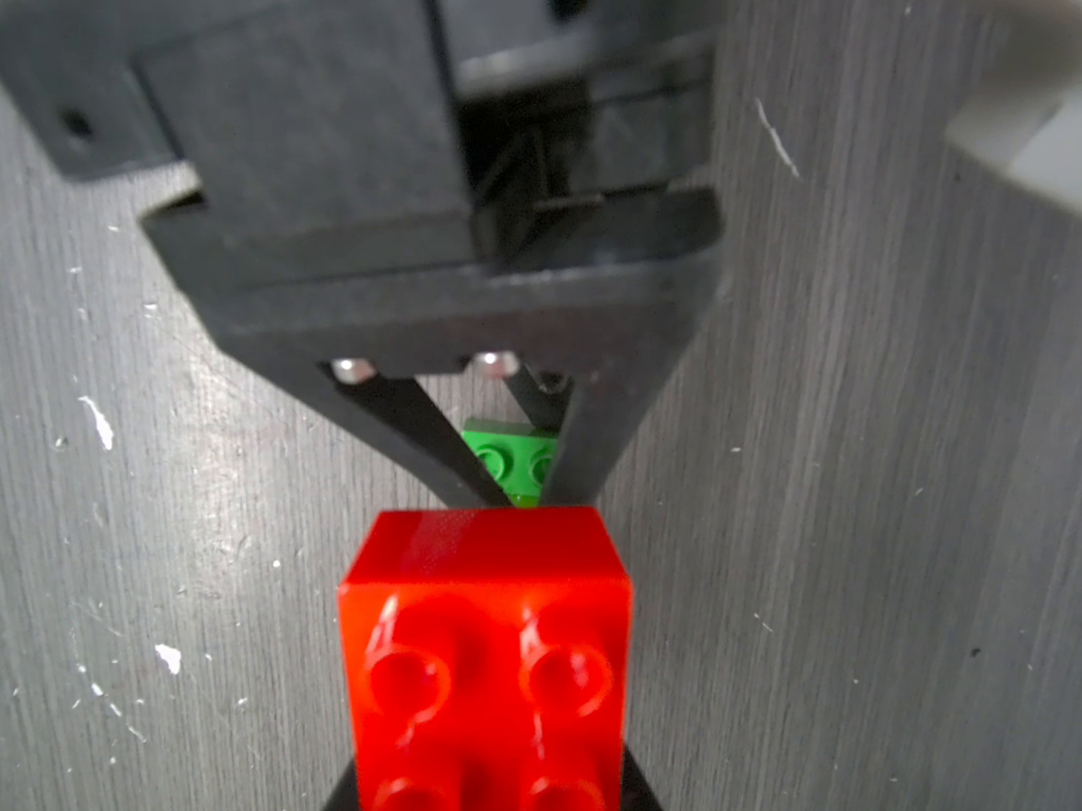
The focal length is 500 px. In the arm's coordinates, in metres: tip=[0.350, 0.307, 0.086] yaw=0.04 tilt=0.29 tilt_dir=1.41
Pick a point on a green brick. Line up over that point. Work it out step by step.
Green brick: at (514, 448)
Where the gripper would land: (514, 731)
Gap right in the picture ≈ 0.003 m
Gap up in the picture ≈ 0.042 m
Picture right, in the arm's axes = (cos(yaw), sin(yaw)) = (cos(0.04), sin(0.04)) = (0.999, 0.040)
Picture up, in the arm's axes = (-sin(yaw), cos(yaw)) = (-0.040, 0.999)
Move = gap right · picture right + gap up · picture up = 0.003 · (0.999, 0.040) + 0.042 · (-0.040, 0.999) = (0.001, 0.042) m
Goal = tip + move = (0.350, 0.307) + (0.001, 0.042) = (0.351, 0.349) m
Length of the move = √(0.001² + 0.042²) = 0.042 m
Lined up before moving (within 0.02 m)? 0.042 ≥ 0.02, so no
